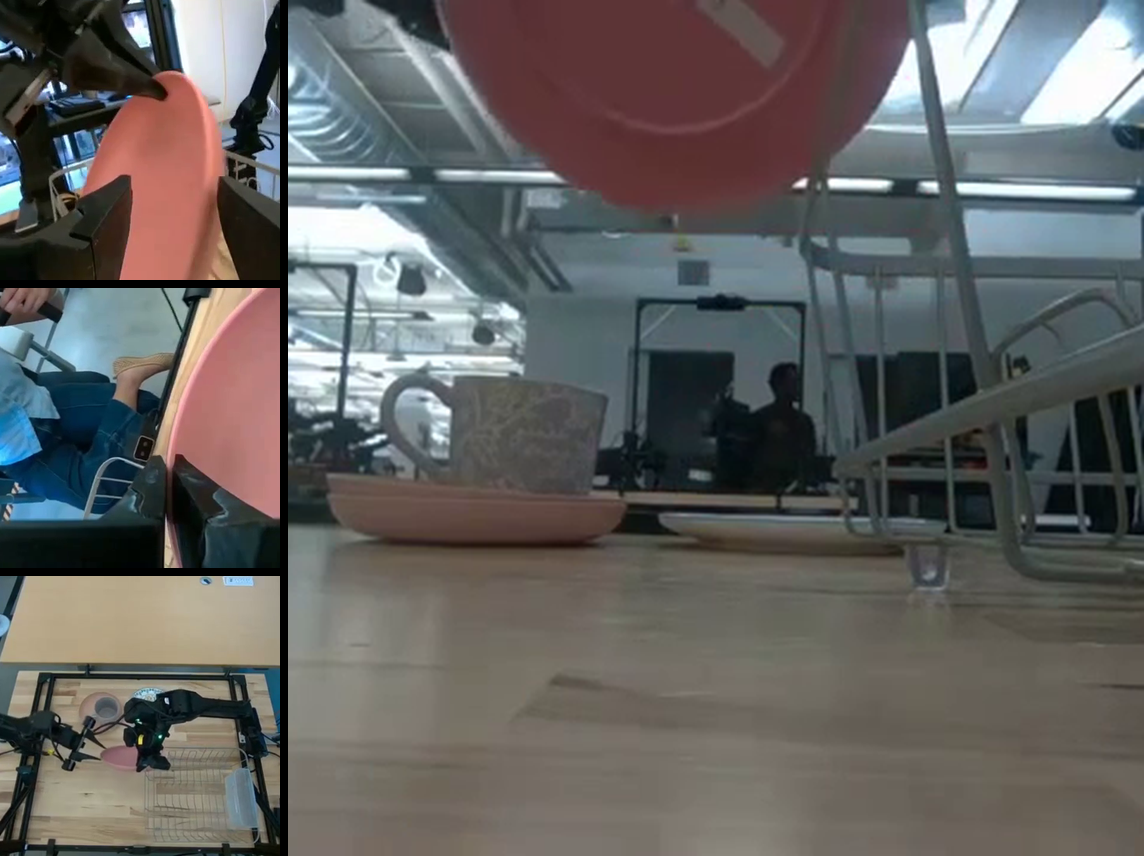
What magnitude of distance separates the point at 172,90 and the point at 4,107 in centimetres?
11.9

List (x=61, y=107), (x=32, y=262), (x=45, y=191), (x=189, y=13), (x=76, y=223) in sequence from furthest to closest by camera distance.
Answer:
(x=189, y=13) → (x=61, y=107) → (x=45, y=191) → (x=76, y=223) → (x=32, y=262)

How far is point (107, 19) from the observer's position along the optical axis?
8.65 inches

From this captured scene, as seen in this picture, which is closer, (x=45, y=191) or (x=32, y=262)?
(x=32, y=262)

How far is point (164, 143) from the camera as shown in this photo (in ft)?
0.719

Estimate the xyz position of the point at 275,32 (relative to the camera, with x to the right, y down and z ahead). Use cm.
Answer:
(36.8, -29.2, 73.3)

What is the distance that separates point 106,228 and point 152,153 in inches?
6.49

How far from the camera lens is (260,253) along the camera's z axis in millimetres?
71

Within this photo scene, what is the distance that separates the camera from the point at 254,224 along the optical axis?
0.074 metres

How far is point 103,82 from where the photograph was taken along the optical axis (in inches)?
8.47

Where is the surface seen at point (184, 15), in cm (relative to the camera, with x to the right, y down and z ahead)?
(43.0, -120.5, 263.8)

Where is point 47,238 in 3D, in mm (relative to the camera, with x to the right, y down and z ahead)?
(-20, 21, 59)

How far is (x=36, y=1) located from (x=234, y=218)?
187 millimetres

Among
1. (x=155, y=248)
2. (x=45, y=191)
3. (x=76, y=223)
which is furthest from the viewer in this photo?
(x=45, y=191)

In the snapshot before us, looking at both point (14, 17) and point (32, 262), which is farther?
point (14, 17)

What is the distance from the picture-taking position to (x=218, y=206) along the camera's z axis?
10.1cm

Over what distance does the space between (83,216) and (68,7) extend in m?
0.174

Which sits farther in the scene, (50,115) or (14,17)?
(50,115)

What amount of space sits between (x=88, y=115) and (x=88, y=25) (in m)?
0.980

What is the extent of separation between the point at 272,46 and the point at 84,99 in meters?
0.768

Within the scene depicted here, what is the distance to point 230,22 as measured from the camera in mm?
2829

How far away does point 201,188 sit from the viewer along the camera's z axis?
112 millimetres

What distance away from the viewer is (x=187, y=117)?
0.606 ft
